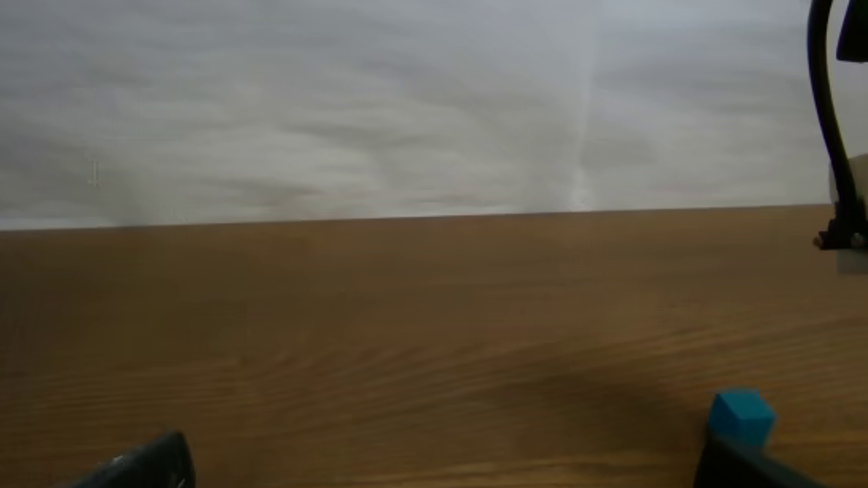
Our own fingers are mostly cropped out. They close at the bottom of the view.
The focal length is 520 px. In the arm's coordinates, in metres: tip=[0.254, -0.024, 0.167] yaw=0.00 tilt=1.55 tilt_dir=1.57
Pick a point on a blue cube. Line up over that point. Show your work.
Blue cube: pixel (741, 415)
Where the gripper would land: below the image
Gap right in the image ≈ 0.178 m
Gap up in the image ≈ 0.184 m
Image right, in the arm's axes = (cos(yaw), sin(yaw)) = (cos(0.00), sin(0.00)) = (1.000, 0.000)
Image up, in the arm's axes = (-sin(yaw), cos(yaw)) = (0.000, 1.000)
Move = gap right × image right + gap up × image up = 0.178 × (1.000, 0.000) + 0.184 × (0.000, 1.000) = (0.178, 0.184) m
New position = tip + move = (0.254, -0.024) + (0.178, 0.184) = (0.432, 0.160) m
Distance to move = √(0.178² + 0.184²) = 0.256 m
Lined up already (within 0.02 m)? 0.256 ≥ 0.02, so no
